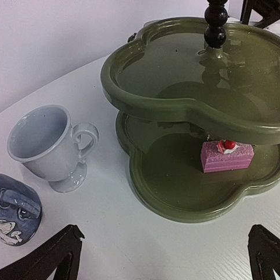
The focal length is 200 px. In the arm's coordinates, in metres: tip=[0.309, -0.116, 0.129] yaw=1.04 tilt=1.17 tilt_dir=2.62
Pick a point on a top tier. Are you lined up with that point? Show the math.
Top tier: pixel (218, 76)
Going straight down, the gripper lands at: (168, 262)
Error right in the picture ≈ 0.053 m
Error up in the picture ≈ 0.146 m
Picture right, in the arm's axes = (cos(yaw), sin(yaw)) = (cos(1.04), sin(1.04)) = (0.506, 0.862)
Picture up, in the arm's axes = (-sin(yaw), cos(yaw)) = (-0.862, 0.506)
Move = error right × picture right + error up × picture up = 0.053 × (0.506, 0.862) + 0.146 × (-0.862, 0.506) = (-0.099, 0.120) m
Goal = tip + move = (0.309, -0.116) + (-0.099, 0.120) = (0.210, 0.004) m
Distance to move = √((-0.099)² + 0.120²) = 0.156 m
Lined up (within 0.02 m)? 0.156 ≥ 0.02, so no
